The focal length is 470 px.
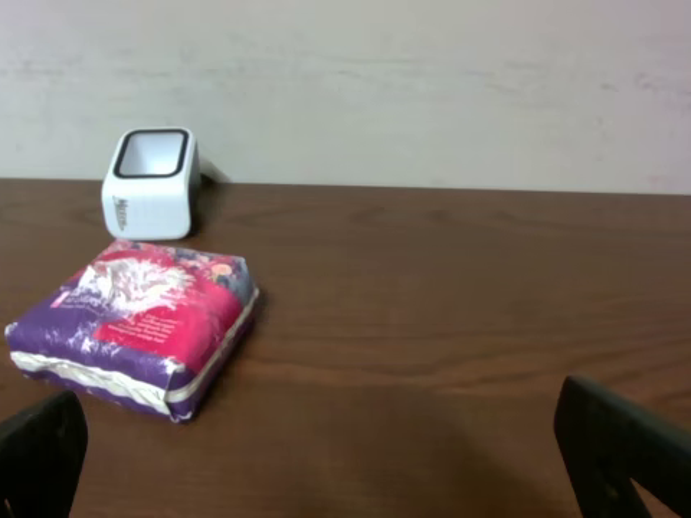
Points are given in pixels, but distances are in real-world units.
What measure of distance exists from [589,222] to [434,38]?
0.27 m

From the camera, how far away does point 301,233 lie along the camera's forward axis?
49.8 centimetres

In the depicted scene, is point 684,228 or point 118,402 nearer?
point 118,402

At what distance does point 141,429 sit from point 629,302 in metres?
0.40

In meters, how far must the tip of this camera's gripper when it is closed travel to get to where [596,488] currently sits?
0.05

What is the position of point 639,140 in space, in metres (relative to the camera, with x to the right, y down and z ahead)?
(0.343, -0.139, 0.568)

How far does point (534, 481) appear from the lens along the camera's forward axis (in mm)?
268

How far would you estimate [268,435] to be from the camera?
0.28 metres

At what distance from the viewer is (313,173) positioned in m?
0.60

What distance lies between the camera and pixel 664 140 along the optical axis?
0.57 m

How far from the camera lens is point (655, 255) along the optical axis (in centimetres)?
48.0

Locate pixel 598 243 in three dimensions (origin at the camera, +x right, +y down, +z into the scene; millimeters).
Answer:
(257, -16, 496)

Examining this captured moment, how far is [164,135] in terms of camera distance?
1.629 feet

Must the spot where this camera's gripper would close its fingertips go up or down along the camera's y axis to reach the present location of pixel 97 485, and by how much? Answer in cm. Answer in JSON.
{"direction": "down", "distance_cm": 9.2}

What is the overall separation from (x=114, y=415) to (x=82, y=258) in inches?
8.55

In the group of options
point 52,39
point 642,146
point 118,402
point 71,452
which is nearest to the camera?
point 71,452

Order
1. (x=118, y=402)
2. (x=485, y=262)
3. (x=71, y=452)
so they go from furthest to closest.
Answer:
1. (x=485, y=262)
2. (x=118, y=402)
3. (x=71, y=452)

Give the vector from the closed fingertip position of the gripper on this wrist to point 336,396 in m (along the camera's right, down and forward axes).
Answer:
(0.001, 0.057, 0.218)

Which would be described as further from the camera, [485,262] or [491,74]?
[491,74]

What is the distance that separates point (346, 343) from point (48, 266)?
30.1 cm

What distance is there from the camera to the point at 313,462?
10.64 inches

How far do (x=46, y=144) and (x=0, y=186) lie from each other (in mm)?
87

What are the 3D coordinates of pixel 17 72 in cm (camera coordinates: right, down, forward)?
(-39.7, -22.7, 53.2)

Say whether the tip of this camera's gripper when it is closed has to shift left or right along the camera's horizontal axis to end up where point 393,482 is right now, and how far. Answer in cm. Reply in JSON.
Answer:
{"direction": "right", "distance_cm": 3.4}

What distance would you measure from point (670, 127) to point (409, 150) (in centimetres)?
29.5

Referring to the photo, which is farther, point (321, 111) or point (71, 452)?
point (321, 111)

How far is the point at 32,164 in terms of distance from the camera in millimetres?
595
